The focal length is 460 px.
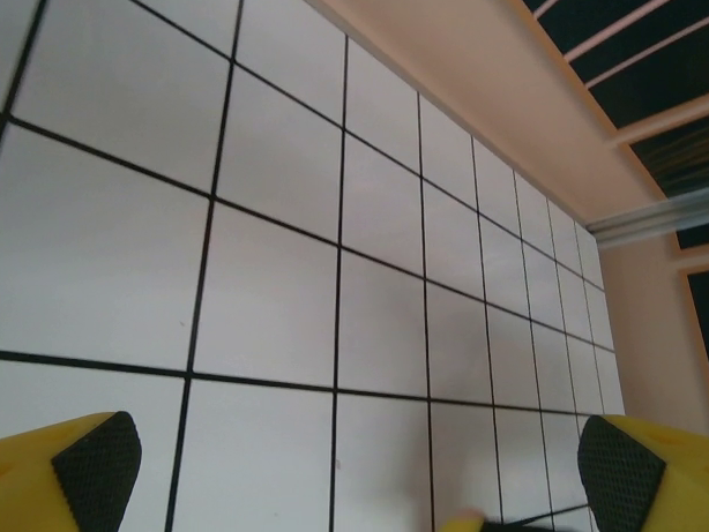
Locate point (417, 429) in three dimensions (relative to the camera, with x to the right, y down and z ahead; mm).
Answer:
(47, 123, 341)

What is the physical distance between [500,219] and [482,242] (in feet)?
0.210

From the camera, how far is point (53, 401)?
0.185 metres

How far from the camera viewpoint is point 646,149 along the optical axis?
2.014 feet

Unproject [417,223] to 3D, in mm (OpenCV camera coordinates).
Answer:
(56, -38, 405)

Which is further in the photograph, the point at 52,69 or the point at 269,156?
the point at 269,156

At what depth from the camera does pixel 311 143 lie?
0.332m

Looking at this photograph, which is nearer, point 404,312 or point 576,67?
point 404,312

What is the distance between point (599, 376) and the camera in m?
0.645

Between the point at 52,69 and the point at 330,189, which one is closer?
the point at 52,69

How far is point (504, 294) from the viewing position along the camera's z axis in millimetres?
492

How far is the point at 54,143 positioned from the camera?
0.209 m

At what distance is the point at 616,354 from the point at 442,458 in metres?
0.550

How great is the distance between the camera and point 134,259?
0.223m

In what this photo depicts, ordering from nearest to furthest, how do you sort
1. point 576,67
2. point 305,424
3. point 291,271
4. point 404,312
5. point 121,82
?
point 121,82 < point 305,424 < point 291,271 < point 404,312 < point 576,67

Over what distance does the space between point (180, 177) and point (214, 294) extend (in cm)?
6.8

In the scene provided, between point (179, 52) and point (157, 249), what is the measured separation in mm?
124

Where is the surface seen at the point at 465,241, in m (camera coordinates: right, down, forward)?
(0.112, -0.024, 0.459)

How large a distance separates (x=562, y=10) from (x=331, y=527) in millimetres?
464

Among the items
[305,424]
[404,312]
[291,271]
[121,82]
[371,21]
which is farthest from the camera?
[371,21]

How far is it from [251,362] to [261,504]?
0.244 ft

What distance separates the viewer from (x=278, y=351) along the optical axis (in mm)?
270

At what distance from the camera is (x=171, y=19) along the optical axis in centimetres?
27.1
